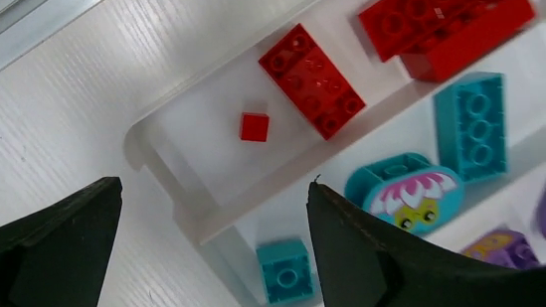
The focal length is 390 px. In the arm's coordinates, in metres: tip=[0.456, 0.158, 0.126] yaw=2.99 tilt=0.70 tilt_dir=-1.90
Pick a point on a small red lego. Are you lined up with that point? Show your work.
Small red lego: at (255, 124)
Going straight down, the gripper lands at: (196, 141)
Gap right in the image ≈ 0.036 m
Gap up in the image ≈ 0.012 m
Image right, in the arm's axes = (cos(yaw), sin(yaw)) = (cos(2.99), sin(2.99)) = (-0.989, 0.151)
Image up, in the arm's axes = (-sin(yaw), cos(yaw)) = (-0.151, -0.989)
Move = gap right × image right + gap up × image up = 0.036 × (-0.989, 0.151) + 0.012 × (-0.151, -0.989) = (-0.037, -0.006) m
Goal = tip + move = (0.456, 0.158) + (-0.037, -0.006) = (0.419, 0.152) m
Distance to move = √((-0.037)² + (-0.006)²) = 0.037 m
Lined up (within 0.02 m)? 0.037 ≥ 0.02, so no
